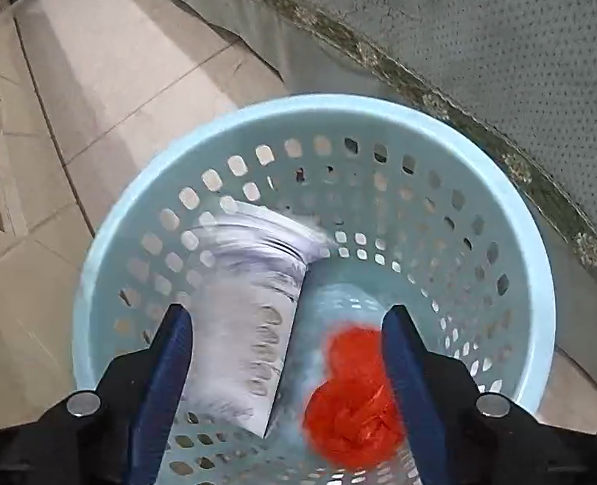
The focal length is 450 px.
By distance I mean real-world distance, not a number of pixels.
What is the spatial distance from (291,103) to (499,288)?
0.591ft

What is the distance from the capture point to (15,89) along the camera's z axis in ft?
1.793

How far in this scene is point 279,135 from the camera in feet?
1.011

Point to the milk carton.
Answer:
(252, 313)

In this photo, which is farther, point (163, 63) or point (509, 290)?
point (163, 63)

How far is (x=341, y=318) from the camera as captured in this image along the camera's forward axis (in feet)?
1.302

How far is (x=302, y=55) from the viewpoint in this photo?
0.473 meters

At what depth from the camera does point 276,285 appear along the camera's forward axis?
35.7 centimetres

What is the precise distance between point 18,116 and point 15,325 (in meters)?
0.392

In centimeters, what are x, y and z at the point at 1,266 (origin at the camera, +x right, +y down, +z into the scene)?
(-18.5, 1.8, 24.1)

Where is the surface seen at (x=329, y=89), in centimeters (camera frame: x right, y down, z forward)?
(3.5, -16.8, 48.1)

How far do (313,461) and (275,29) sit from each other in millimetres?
448

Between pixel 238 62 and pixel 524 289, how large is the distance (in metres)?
0.598

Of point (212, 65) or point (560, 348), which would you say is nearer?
point (560, 348)

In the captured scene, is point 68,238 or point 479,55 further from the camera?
point 68,238

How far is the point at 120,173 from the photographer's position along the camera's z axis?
0.643m

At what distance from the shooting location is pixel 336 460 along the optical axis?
33.2cm

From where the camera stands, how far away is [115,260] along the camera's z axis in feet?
0.919

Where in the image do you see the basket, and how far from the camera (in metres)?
(526,239), 0.228 metres
